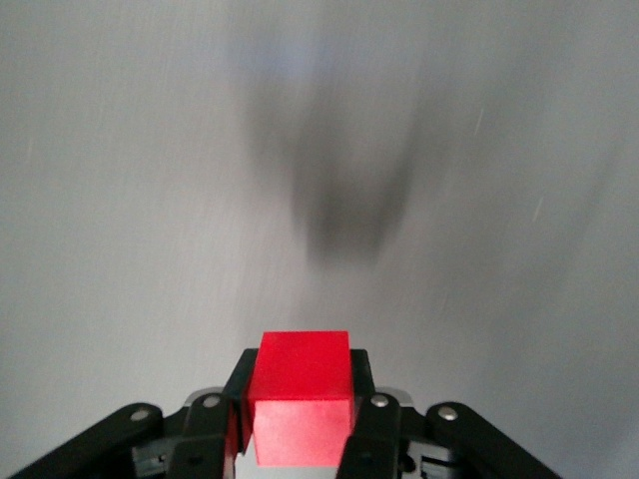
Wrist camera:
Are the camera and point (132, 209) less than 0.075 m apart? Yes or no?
No
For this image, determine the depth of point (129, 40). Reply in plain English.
The distance from the camera to point (129, 40) is 0.153 m.
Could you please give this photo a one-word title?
Grasp
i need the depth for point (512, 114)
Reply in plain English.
The depth at point (512, 114) is 0.171 m.
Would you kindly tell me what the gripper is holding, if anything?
A red cube
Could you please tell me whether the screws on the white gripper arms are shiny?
The gripper arms are actually black, and the screws on them are shiny and silver-coloured.
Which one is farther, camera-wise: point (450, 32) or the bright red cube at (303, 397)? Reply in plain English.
Ranking point (450, 32) and the bright red cube at (303, 397) by depth, the farther comes out as point (450, 32).
